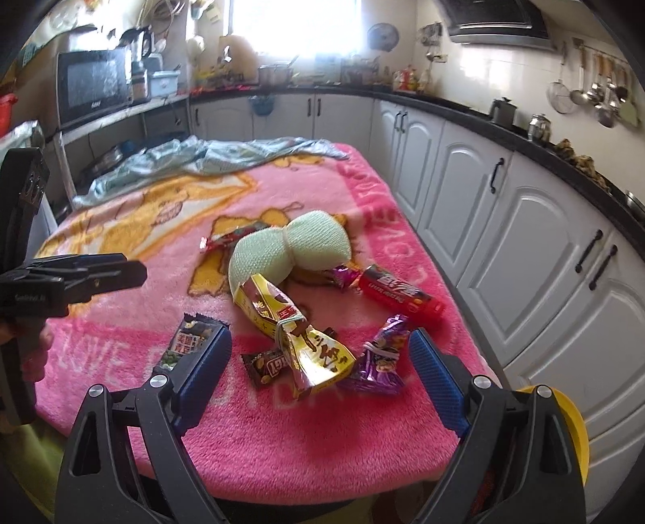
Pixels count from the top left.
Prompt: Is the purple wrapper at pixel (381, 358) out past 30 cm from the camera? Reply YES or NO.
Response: NO

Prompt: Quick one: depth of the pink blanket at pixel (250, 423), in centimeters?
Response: 15.4 cm

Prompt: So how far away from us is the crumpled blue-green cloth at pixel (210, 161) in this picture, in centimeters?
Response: 49.7 cm

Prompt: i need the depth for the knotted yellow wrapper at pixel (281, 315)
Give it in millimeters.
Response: 194 mm

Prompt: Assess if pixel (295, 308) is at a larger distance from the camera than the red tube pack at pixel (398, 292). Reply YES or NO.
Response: NO

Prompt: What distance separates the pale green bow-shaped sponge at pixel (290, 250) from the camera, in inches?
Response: 9.6 in

